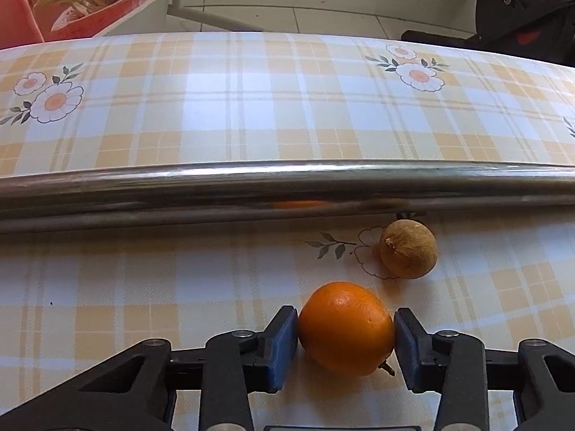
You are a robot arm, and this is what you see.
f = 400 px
Input: Along the image's horizontal, which way should someone push the yellow fruit at (346,329) to move it toward the exercise bike at (544,4), right or left?
Output: right
Input: Project the centers of the metal rod at (177,194) and the yellow fruit at (346,329) onto the image's horizontal axis. Which end of the resulting interval, left or right, comes from the yellow fruit at (346,329)?
Output: right
Input: To make the brown fruit at (408,244) as far from the camera as the exercise bike at (544,4), which way would the brown fruit at (408,244) need to move, away from the camera or toward the camera?
Output: away from the camera
Input: If you removed whichever of the brown fruit at (408,244) or the metal rod at (177,194) is further left in the image, which would remain?
Output: the brown fruit
Input: Which vertical edge of the frame is not the closest one to the brown fruit at (408,244), right or left?
Output: left
